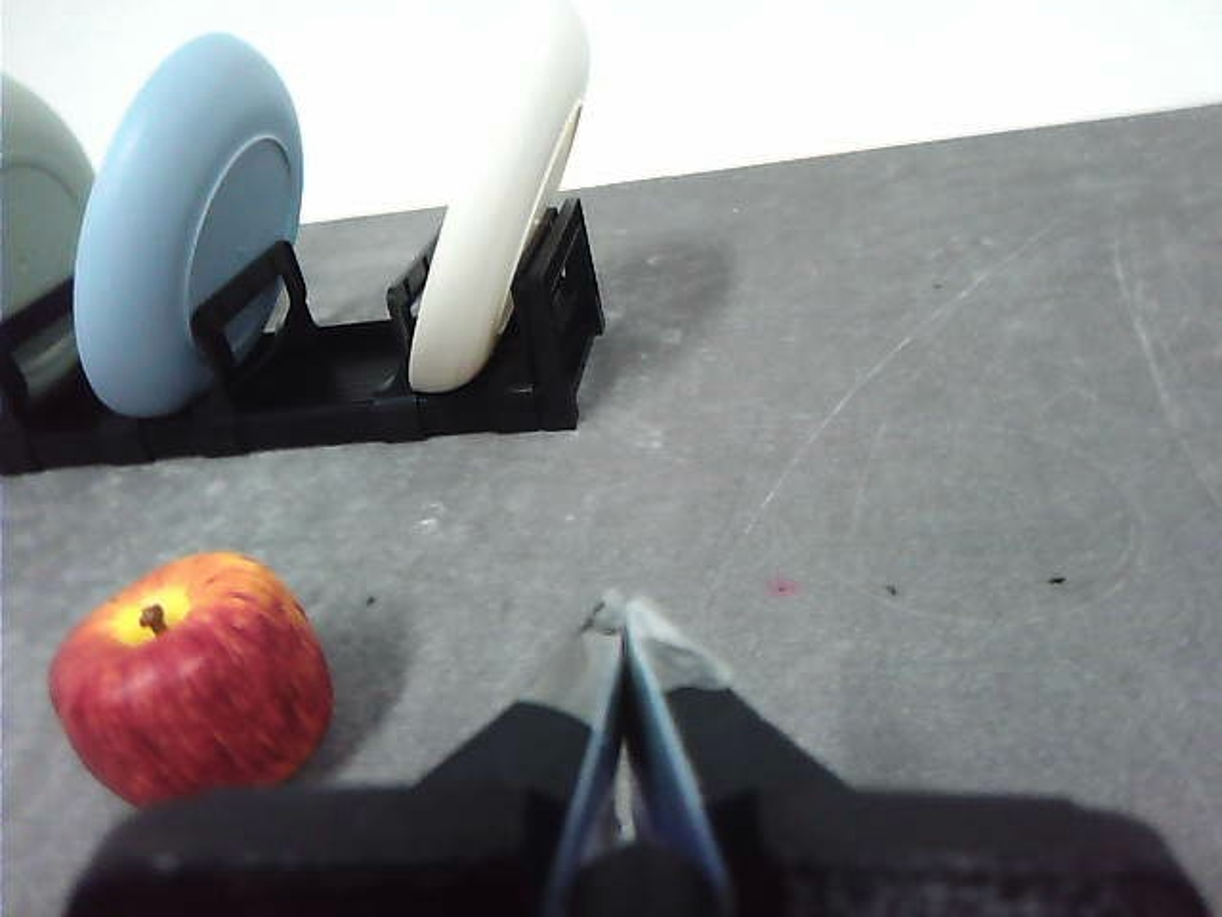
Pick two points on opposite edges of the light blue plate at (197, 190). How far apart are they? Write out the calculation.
Actual size ≈ 17.9 cm
Opposite edges: (89, 379), (274, 69)
Apparent size = √((274 − 89)² + (379 − 69)²) = 361 px
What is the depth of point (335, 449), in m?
0.439
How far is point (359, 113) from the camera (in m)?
0.751
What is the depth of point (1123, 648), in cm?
25.9
